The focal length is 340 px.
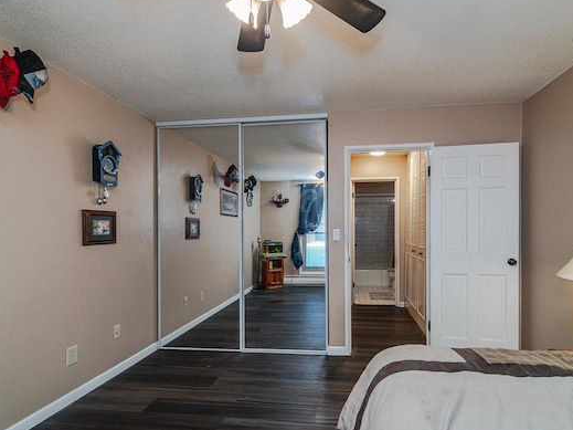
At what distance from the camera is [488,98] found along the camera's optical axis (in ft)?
9.94

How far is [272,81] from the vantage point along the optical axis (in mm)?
2591

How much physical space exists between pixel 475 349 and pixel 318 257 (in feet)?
6.95

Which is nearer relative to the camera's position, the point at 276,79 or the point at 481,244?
the point at 276,79

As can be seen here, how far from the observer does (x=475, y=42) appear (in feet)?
6.85

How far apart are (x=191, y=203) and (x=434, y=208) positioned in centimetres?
254

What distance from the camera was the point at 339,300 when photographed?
3341mm

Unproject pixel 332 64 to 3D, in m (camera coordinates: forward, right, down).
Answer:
(2.34, 0.31, -1.02)

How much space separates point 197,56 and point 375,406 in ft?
7.15

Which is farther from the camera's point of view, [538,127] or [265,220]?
[265,220]

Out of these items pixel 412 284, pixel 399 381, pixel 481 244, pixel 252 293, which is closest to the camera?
pixel 399 381

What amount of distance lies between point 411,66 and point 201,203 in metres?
2.54

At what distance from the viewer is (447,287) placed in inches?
122

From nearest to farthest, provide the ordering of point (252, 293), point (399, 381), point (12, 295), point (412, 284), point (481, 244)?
point (399, 381)
point (12, 295)
point (481, 244)
point (252, 293)
point (412, 284)

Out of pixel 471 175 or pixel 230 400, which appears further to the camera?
pixel 471 175

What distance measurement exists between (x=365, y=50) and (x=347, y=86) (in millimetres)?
557

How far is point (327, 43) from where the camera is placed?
2076 mm

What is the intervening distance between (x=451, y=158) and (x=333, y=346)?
2075 mm

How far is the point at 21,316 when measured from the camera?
6.66 feet

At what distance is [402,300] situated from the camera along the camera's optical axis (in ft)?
17.6

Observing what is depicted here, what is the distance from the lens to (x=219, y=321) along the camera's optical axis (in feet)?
12.9

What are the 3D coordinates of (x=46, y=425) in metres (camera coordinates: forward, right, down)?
(2.13, -1.54, 1.35)

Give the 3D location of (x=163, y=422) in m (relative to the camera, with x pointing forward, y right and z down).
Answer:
(2.17, -0.80, 1.35)
